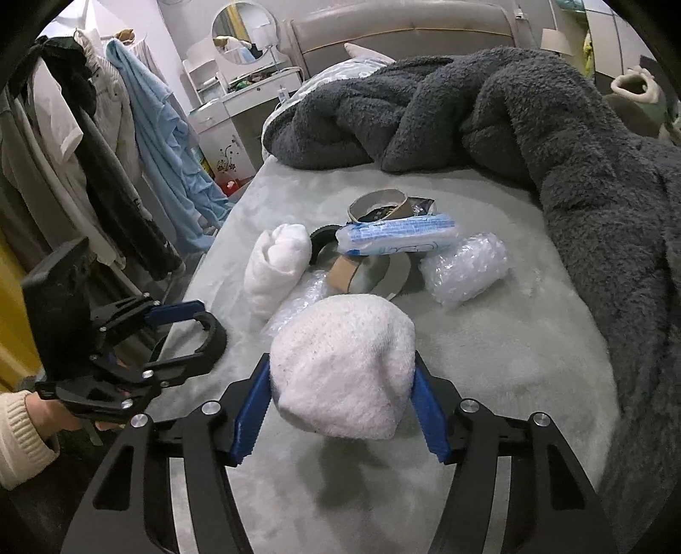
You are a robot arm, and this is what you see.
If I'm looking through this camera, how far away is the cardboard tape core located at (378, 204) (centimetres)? 23.4 centimetres
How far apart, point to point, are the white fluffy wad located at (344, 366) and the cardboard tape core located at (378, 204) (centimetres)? 18.0 centimetres
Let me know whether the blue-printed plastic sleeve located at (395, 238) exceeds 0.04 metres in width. No
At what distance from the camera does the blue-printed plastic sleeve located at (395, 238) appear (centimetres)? 14.8 centimetres
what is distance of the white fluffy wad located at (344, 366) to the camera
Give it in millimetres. 92 millimetres
